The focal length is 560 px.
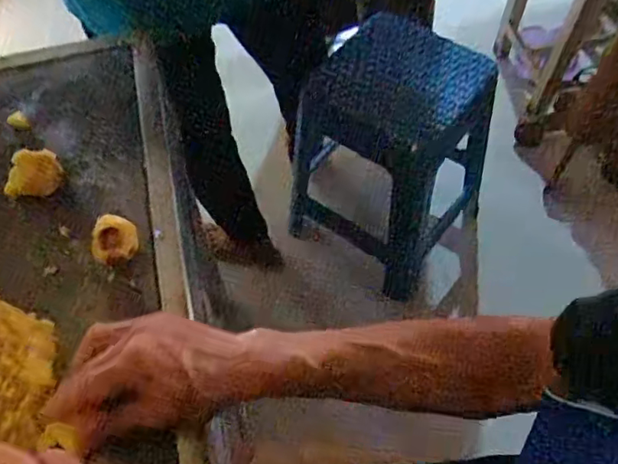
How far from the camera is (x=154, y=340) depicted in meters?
0.396

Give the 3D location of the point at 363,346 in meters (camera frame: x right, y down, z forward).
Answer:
(0.043, 0.091, 0.445)

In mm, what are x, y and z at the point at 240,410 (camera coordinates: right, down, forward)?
(-53, 138, 435)

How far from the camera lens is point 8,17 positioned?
1778 millimetres

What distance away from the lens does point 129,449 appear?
40.8cm

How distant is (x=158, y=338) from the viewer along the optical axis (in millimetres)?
402

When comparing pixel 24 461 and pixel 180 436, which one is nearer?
pixel 24 461

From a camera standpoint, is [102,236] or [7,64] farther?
[7,64]

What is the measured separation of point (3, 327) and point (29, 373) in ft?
0.149

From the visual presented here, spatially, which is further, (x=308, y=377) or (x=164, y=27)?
(x=164, y=27)

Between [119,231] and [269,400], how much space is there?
20.4 cm

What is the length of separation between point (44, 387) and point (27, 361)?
2.6 cm

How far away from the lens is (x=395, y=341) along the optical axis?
45.3cm

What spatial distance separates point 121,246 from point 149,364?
0.147 m

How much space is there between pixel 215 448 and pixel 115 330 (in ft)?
0.392

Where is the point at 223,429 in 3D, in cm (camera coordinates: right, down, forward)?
(-6.6, 15.2, 43.1)

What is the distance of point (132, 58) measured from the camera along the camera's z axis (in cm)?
67.0

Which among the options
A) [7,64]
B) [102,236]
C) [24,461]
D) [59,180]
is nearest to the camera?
[24,461]

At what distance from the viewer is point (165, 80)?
3.059 feet

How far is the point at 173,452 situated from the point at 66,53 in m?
0.480

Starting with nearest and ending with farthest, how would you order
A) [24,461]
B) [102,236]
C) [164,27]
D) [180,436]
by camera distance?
[24,461] → [180,436] → [102,236] → [164,27]

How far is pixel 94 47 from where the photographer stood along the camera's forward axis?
25.89 inches

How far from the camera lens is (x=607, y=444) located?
1.282 feet
